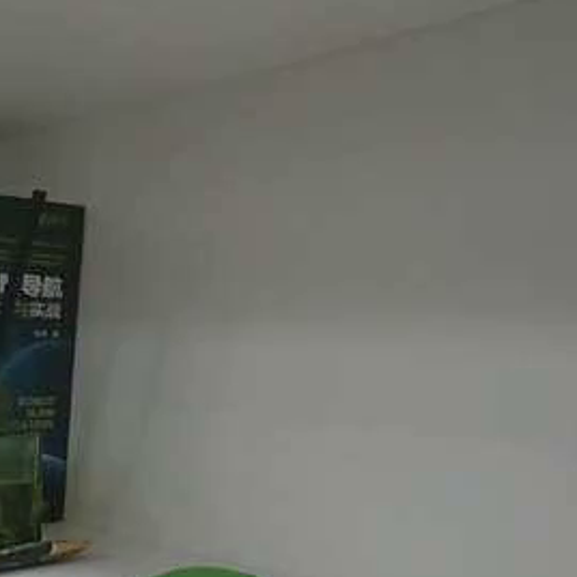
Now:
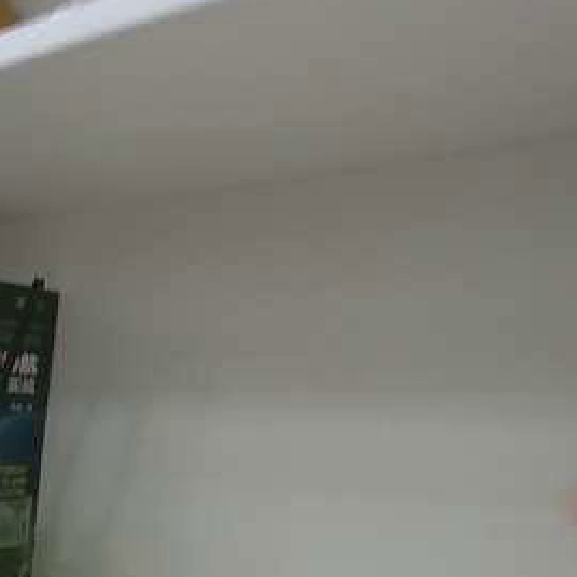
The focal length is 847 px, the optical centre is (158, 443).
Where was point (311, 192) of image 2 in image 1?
[342, 72]
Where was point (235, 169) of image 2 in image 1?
[252, 49]
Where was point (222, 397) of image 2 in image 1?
[247, 319]
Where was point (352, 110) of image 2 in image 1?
out of view
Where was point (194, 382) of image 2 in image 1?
[219, 302]
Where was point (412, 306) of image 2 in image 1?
[456, 205]
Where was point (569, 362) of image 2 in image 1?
out of view
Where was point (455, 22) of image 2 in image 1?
out of view
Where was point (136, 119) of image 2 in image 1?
out of view
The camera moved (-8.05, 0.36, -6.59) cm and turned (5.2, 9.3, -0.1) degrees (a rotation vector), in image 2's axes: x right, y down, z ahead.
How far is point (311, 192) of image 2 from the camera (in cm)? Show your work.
Same point in image 1: (342, 72)
Lens distortion: small
With the camera's turn undone = (342, 72) rotated by (-5.2, -9.3, 0.1) degrees = (198, 167)
Parallax in x = 198 - 311 = -113 px
Pixels from centre = 198 - 158 = 40 px
Depth = (focal length × move right - pixels from centre × move ahead) / parallax = (847 × (-8.05) - 40 × (-6.59)) / (-113) = (-6818.35 - (-263.6)) / (-113) = -6554.75 / (-113) = 58.0 cm
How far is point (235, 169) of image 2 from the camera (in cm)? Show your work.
Same point in image 1: (252, 49)
Lens distortion: small
With the camera's turn undone = (252, 49) rotated by (-5.2, -9.3, 0.1) degrees = (114, 141)
Parallax in x = 114 - 235 = -121 px
Pixels from centre = 114 - 158 = -44 px
Depth = (focal length × move right - pixels from centre × move ahead) / parallax = (847 × (-8.05) - (-44) × (-6.59)) / (-121) = (-6818.35 - 289.96) / (-121) = -7108.31 / (-121) = 58.7 cm
